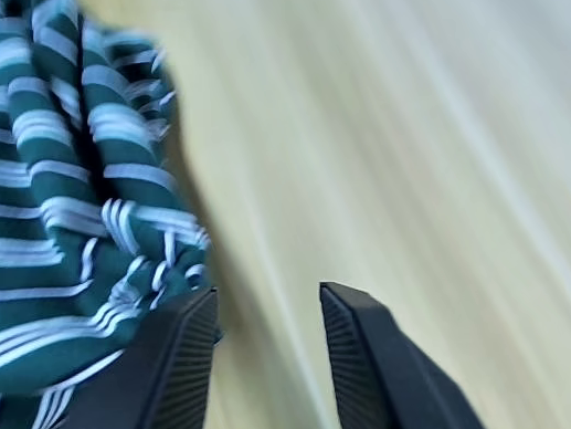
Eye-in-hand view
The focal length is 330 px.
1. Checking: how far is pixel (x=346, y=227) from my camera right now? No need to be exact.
0.21 meters
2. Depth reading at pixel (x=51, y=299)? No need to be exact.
0.13 meters
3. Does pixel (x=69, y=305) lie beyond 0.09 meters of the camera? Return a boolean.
true
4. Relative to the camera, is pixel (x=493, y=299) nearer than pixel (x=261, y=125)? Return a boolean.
true
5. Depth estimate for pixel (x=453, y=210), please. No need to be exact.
0.21 meters
